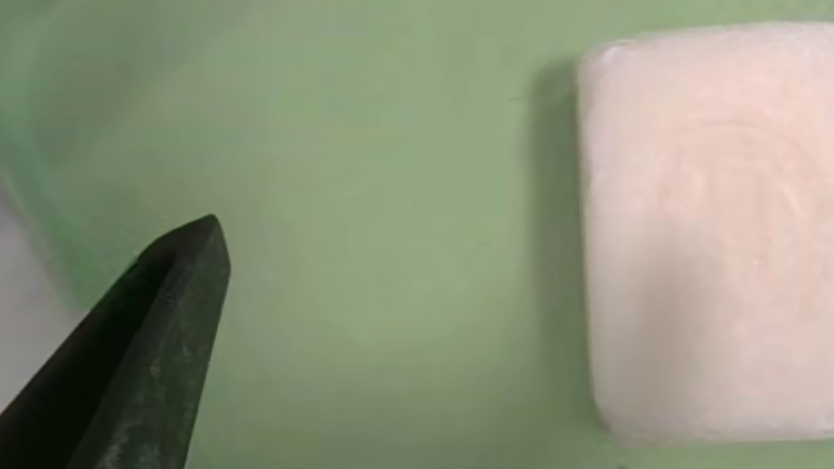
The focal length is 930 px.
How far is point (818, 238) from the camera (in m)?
0.185
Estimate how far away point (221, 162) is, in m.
0.232
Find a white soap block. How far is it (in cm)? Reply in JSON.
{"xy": [736, 309], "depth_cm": 18.5}
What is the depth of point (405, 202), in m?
0.226
